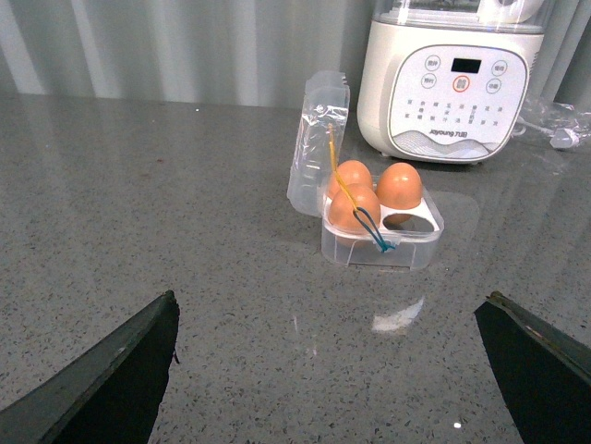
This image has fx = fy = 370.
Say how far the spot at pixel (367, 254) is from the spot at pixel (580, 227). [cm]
25.6 centimetres

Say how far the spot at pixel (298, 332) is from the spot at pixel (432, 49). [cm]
34.6 centimetres

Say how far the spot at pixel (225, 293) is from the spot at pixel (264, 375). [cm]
7.6 centimetres

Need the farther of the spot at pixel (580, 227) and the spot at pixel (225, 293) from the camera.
the spot at pixel (580, 227)

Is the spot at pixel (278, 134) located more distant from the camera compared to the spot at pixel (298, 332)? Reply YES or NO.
YES

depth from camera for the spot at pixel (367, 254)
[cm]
30.2 centimetres

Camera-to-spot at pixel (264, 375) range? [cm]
21.9 centimetres

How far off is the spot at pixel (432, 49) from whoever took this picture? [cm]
40.7 centimetres

